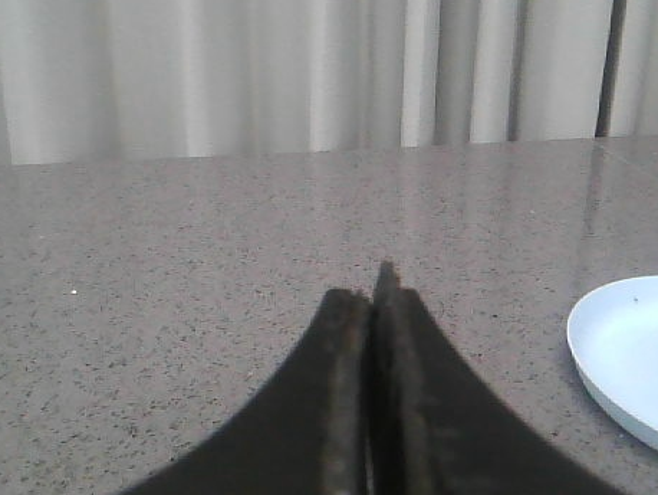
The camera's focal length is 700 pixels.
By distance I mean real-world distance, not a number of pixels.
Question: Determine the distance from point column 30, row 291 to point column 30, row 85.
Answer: 11.4 inches

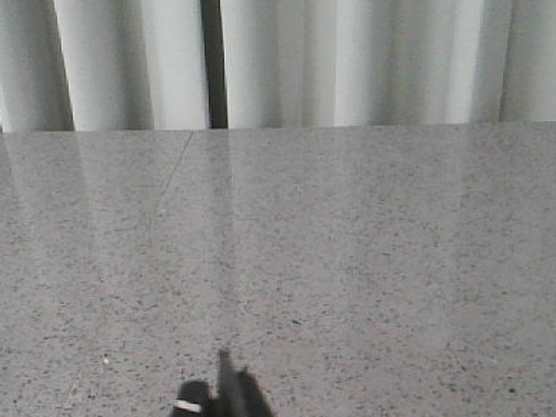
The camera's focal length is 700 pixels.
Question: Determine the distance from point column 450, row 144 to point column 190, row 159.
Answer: 9.9 inches

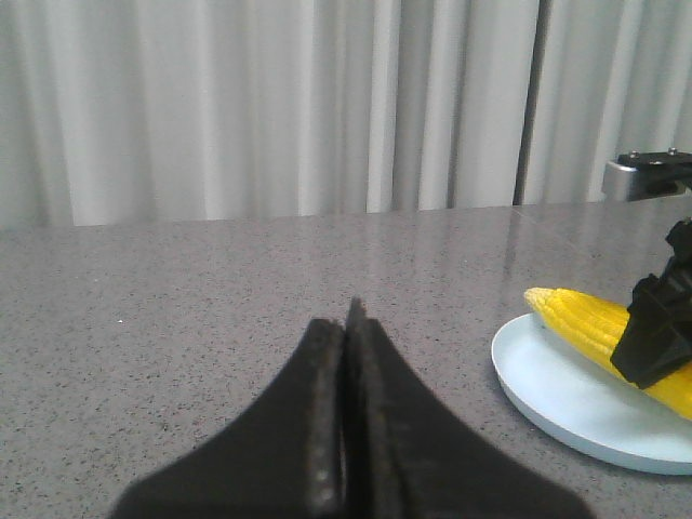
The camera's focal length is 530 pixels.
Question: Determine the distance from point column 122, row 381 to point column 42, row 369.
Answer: 2.7 inches

